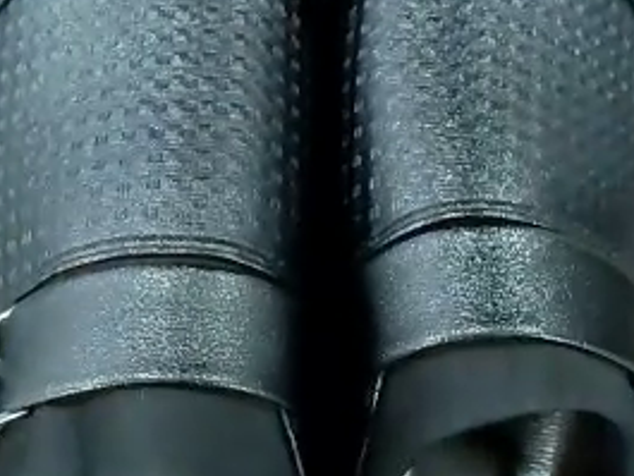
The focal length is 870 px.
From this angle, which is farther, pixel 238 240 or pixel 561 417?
pixel 238 240

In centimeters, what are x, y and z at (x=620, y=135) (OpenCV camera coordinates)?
(5.9, -2.1, 16.1)

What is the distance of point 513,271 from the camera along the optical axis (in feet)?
0.464

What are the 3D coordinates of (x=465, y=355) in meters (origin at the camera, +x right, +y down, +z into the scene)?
(0.022, 0.018, 0.129)

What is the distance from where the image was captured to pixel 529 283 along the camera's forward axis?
14.0cm

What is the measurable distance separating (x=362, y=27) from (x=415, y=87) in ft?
0.069

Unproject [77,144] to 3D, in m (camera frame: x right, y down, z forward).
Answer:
(-0.044, -0.017, 0.153)

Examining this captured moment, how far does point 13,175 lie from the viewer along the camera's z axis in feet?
0.515

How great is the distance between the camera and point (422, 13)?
0.541 feet

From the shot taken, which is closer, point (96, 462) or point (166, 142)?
point (96, 462)

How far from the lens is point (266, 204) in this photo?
0.155m

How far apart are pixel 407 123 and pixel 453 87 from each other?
0.011 m

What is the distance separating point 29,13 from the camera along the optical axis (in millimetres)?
166

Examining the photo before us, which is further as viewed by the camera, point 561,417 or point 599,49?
point 599,49

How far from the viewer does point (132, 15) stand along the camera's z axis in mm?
159

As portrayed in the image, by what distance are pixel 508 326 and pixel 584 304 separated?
0.018 meters

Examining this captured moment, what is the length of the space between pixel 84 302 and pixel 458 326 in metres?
0.061

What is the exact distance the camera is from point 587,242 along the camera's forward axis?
0.149 m

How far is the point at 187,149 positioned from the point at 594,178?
7.4 centimetres

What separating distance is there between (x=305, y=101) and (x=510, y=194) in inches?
1.82

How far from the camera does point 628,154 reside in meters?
0.161
